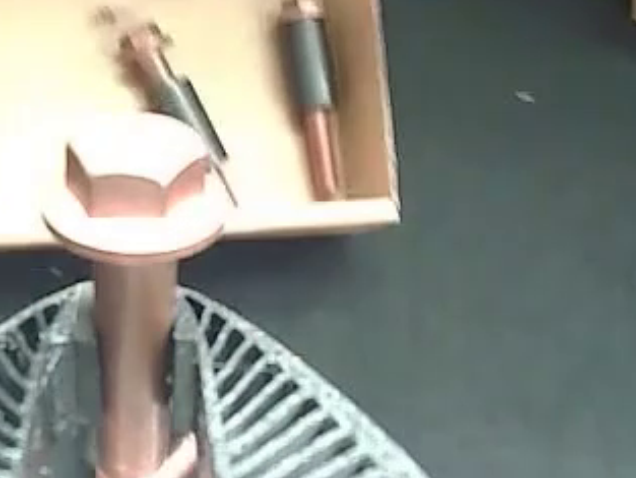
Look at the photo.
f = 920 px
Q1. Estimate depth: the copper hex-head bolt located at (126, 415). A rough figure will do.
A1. 13 centimeters, roughly.

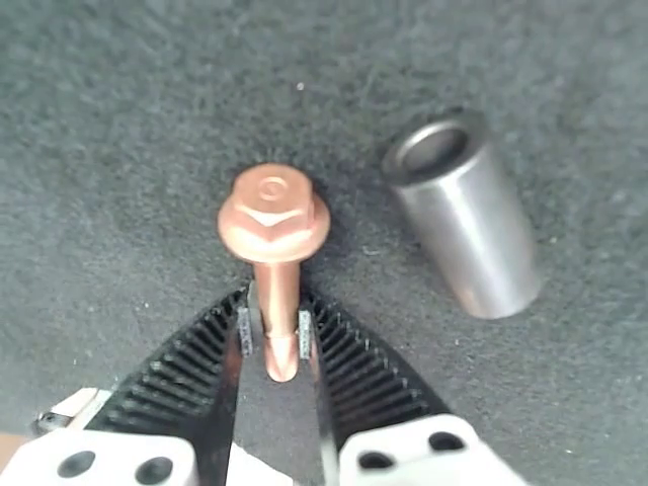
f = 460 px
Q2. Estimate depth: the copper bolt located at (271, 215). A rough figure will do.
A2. 9 centimeters, roughly.

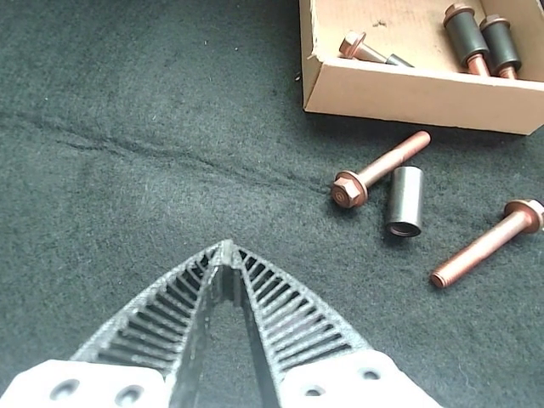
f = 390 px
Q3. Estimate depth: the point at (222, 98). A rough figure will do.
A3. 24 centimeters, roughly.

